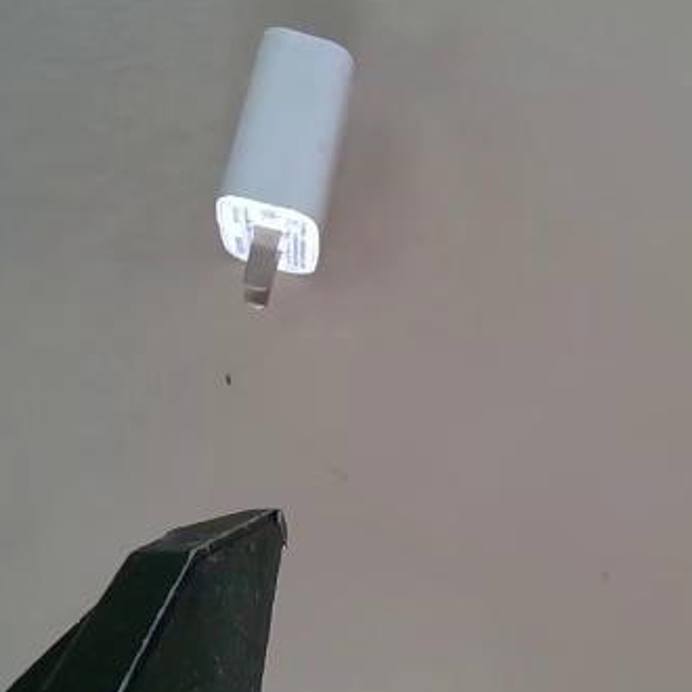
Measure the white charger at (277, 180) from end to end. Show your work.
True span ≈ 6.8 cm
Edge pixels: (254, 302), (305, 34)
Span in the image = √((305 - 254)² + (302 - 34)²) = 273 px
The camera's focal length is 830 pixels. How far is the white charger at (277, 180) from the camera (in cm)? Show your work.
Distance = focal length · true span / span in the image = 830 · 6.8 / 273 = 20.7 cm
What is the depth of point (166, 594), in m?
0.071
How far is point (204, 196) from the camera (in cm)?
21.9
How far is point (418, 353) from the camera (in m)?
0.224
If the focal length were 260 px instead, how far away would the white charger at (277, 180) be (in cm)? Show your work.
Distance = focal length · true span / span in the image = 260 · 6.8 / 273 = 6.5 cm
